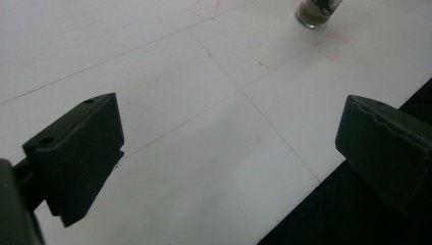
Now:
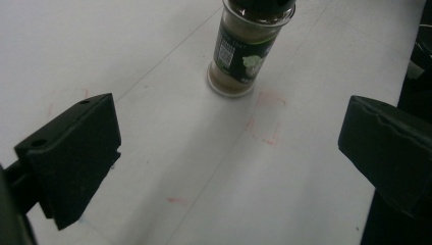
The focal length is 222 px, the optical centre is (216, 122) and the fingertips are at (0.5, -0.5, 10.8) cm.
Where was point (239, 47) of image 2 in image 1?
out of view
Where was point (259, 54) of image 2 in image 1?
out of view
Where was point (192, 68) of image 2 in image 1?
[287, 4]
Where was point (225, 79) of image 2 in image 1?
[311, 7]
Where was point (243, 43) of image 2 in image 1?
out of view
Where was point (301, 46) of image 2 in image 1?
[369, 13]
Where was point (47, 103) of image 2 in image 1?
out of view
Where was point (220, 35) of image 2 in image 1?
out of view
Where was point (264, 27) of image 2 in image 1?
out of view
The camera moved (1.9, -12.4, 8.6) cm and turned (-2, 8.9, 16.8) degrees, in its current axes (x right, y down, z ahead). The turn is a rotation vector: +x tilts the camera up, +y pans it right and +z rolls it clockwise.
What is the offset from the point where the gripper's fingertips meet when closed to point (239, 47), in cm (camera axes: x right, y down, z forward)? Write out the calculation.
Same point in image 1: out of view, so can't triangulate
Estimated depth ≈ 13.8 cm
Right of the camera = (x − centre x) × depth / focal length = (239 − 216) × 13.8 / 222 = 1.4 cm
Down from the camera = (y − centre y) × depth / focal length = (47 − 122) × 13.8 / 222 = -4.7 cm
From the fingertips = (right, down, depth) − fingertips = (1.4, -4.7, 13.8) − (0.5, -0.5, 10.8) = (0.9, -4.2, 3.0) cm
Between the fingers? no
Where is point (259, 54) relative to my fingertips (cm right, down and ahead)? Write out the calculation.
Same point in image 1: out of view, so can't triangulate
Estimated depth ≈ 14.4 cm
Right of the camera = (x − centre x) × depth / focal length = (259 − 216) × 14.4 / 222 = 2.8 cm
Down from the camera = (y − centre y) × depth / focal length = (54 − 122) × 14.4 / 222 = -4.4 cm
From the fingertips = (right, down, depth) − fingertips = (2.8, -4.4, 14.4) − (0.5, -0.5, 10.8) = (2.3, -3.9, 3.6) cm
Between the fingers? no
